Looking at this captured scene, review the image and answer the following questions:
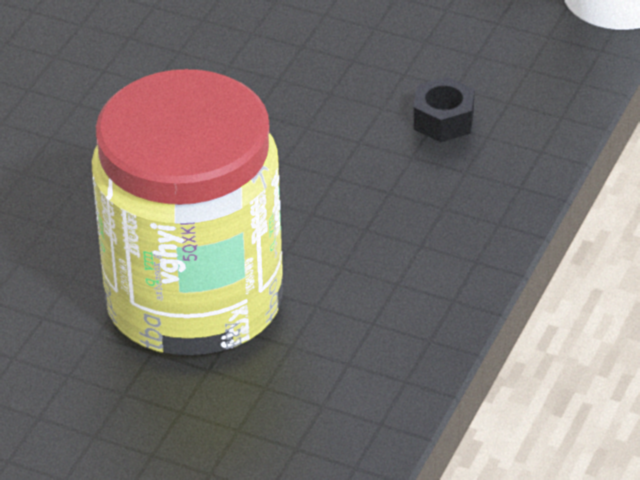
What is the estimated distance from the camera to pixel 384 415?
1113mm

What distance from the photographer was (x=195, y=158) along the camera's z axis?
1.078 m

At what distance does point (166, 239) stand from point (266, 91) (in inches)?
7.40

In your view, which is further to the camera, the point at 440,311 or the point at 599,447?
the point at 599,447

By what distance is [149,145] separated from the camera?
1084mm

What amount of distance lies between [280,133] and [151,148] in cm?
16.3

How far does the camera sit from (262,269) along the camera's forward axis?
1120 mm

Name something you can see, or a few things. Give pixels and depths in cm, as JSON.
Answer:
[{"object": "jar", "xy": [188, 212], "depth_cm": 108.2}]

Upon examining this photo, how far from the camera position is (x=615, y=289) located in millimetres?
2352

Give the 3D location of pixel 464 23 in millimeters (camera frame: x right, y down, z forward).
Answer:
(67, -100, 1293)

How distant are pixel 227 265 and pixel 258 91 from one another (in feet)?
0.577

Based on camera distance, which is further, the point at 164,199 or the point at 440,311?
the point at 440,311

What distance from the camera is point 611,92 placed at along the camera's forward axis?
125.5 cm

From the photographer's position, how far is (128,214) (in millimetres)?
1087

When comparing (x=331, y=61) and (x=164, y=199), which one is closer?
(x=164, y=199)

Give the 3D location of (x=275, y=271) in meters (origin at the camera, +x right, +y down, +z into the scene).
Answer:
(-0.018, 0.013, 1.133)

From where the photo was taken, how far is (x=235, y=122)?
43.05 inches

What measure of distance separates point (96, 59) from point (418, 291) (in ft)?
0.692
